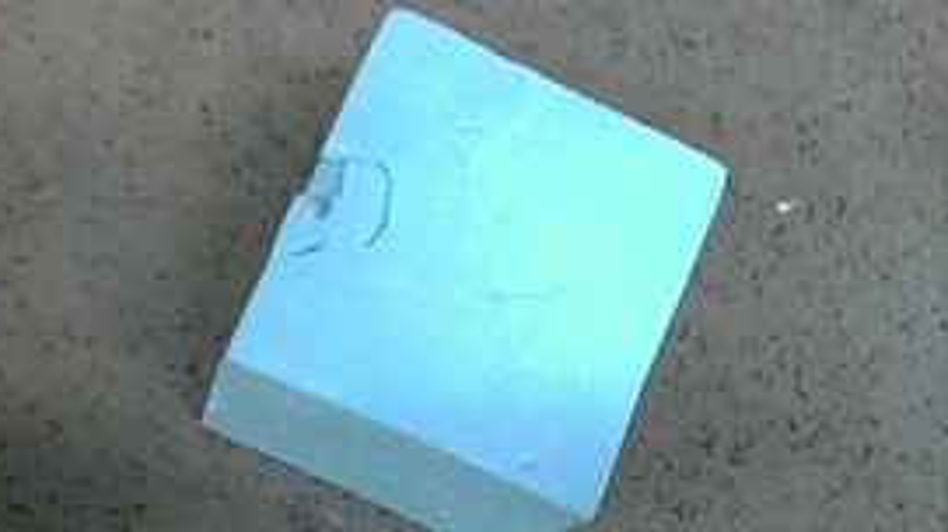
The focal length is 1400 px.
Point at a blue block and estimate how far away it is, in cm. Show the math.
Pixel: (477, 264)
Edges: (291, 212), (645, 372)
Size in pixels = sqrt((645 - 291)^2 + (372 - 212)^2) = 388 px
Actual size: about 5.7 cm
Distance = focal length * actual size / size in pixels = 1400 * 5.7 / 388 = 20.6 cm
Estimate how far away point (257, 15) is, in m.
0.274
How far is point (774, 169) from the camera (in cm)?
28.4
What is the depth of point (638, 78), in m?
0.284
